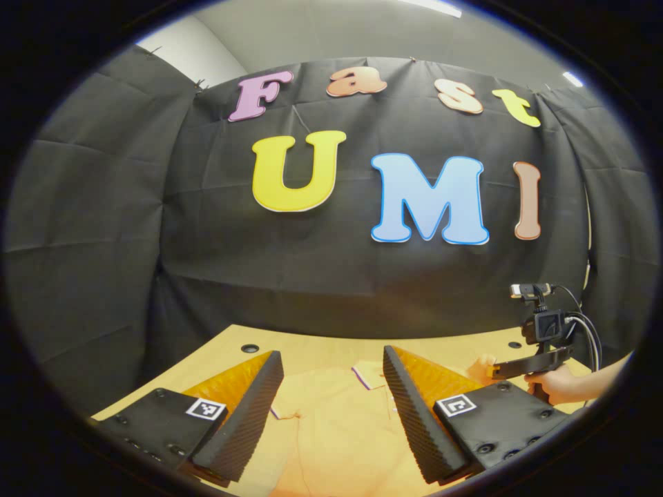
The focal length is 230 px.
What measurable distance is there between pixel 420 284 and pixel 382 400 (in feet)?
1.45

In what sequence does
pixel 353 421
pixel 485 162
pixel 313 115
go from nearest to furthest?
pixel 353 421 → pixel 485 162 → pixel 313 115

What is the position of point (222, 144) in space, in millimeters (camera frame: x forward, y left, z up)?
(831, 508, 554)

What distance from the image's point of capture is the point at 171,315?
32.30 inches

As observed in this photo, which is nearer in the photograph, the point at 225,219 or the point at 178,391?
the point at 178,391

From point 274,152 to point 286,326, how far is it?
753 millimetres

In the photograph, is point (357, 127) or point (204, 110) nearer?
point (357, 127)

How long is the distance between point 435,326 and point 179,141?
5.313 feet

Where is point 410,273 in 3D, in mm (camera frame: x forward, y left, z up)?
(688, -260, -90)

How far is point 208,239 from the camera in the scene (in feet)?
2.58

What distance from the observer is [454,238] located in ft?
2.16

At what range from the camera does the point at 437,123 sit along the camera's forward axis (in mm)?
658

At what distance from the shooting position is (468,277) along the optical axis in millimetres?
657

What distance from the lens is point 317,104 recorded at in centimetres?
76.3

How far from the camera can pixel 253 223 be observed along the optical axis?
2.478ft

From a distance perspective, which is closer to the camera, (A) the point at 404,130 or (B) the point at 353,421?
(B) the point at 353,421

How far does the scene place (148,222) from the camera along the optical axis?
775mm

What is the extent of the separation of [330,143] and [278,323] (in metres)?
0.78

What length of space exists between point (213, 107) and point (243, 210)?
0.85 meters

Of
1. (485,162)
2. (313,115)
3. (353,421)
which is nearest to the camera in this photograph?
(353,421)

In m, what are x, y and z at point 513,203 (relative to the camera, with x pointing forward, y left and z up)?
(0.619, -0.701, 0.206)

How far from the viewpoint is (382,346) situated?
0.64 m

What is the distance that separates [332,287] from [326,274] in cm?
5.4
